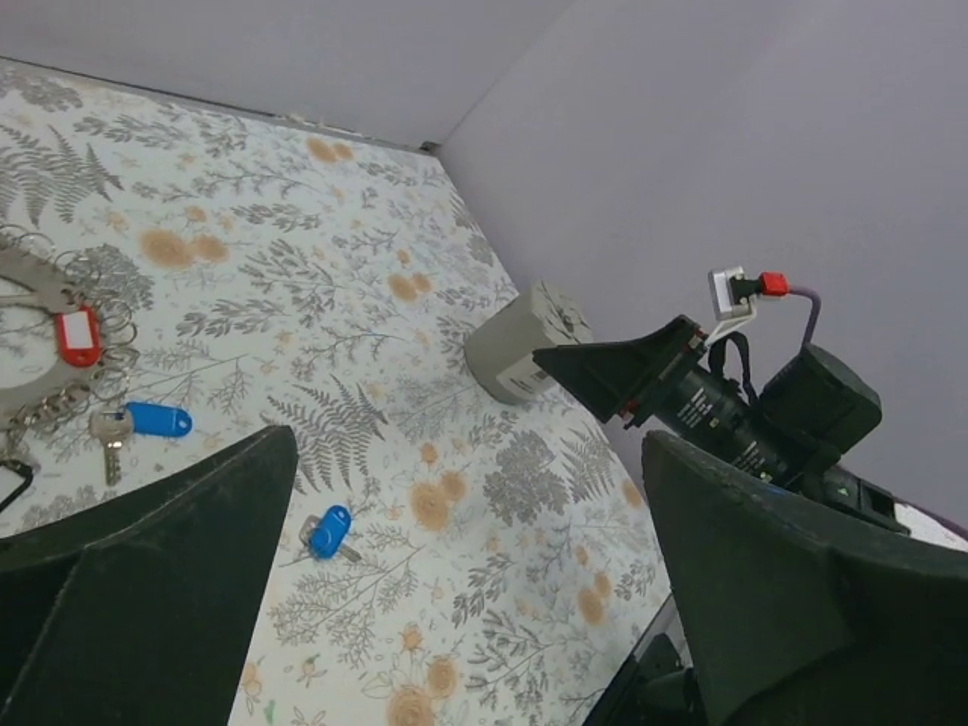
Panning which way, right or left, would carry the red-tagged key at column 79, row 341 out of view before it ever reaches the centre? right
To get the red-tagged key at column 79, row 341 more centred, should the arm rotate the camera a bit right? no
